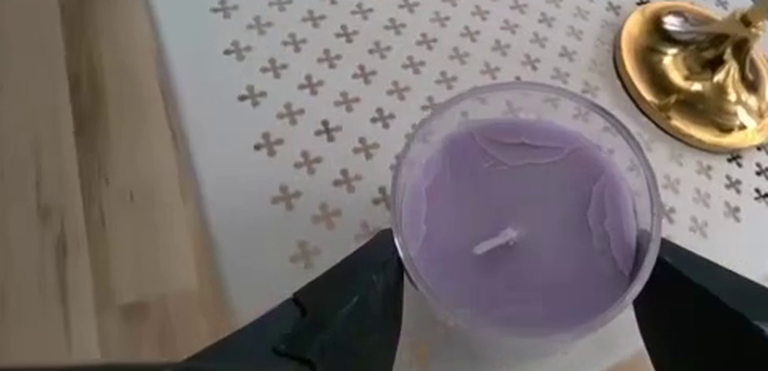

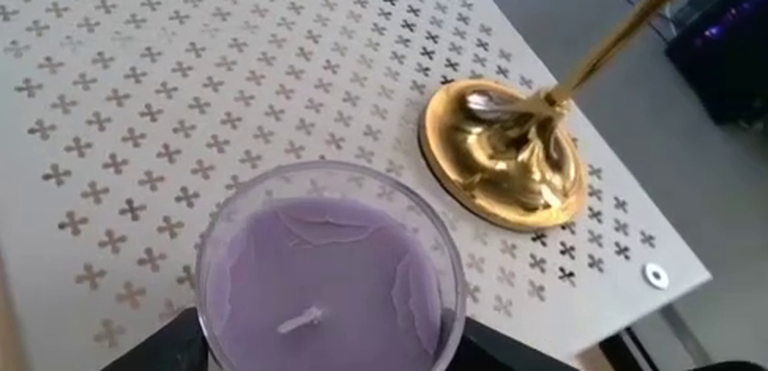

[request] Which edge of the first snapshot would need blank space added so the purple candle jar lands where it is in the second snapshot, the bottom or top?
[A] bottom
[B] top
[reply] [B]
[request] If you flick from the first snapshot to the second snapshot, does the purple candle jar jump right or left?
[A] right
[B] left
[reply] [B]
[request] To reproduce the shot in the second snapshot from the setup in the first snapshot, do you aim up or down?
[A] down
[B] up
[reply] [B]
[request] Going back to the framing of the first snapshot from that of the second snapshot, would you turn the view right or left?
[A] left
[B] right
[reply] [A]
